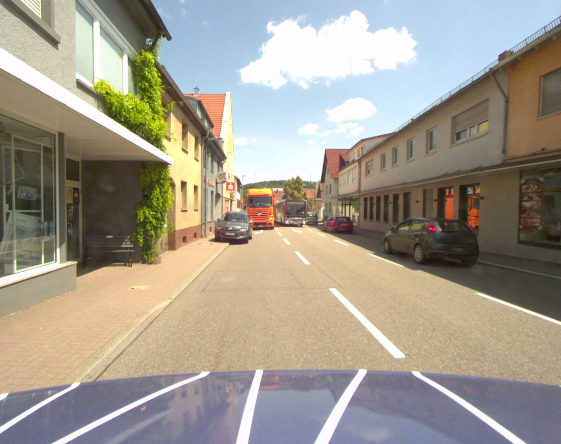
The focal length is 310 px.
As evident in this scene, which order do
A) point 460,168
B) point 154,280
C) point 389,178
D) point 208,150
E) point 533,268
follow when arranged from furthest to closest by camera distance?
point 389,178, point 208,150, point 460,168, point 533,268, point 154,280

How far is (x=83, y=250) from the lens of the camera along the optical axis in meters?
7.84

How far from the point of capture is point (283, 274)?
8.57 metres

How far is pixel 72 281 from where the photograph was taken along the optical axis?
18.1 feet

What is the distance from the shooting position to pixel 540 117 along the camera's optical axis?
10.1 m

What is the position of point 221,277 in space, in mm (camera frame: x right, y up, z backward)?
(-1609, -1489, -8147)

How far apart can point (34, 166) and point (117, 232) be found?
4.01 metres

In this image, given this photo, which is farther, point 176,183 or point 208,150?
point 208,150

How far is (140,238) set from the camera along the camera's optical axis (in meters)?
8.49

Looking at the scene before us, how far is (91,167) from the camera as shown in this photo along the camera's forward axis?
8304mm

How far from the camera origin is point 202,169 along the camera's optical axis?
670 inches

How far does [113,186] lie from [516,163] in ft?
42.7

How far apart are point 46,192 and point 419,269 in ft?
32.2

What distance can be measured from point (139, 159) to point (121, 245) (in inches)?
102

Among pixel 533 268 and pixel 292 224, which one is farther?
pixel 292 224

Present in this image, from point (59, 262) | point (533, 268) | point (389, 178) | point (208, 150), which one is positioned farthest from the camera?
point (389, 178)

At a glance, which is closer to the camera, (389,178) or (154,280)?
(154,280)

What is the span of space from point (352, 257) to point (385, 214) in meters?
13.5

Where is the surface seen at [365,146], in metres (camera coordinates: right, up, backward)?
(8.62, 7.84, -32.33)

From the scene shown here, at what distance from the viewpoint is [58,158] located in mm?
5238

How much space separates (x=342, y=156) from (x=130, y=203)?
141ft

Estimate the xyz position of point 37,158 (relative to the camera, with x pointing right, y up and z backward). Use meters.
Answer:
(-4.09, 1.07, -4.84)

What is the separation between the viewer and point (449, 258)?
8.64 meters
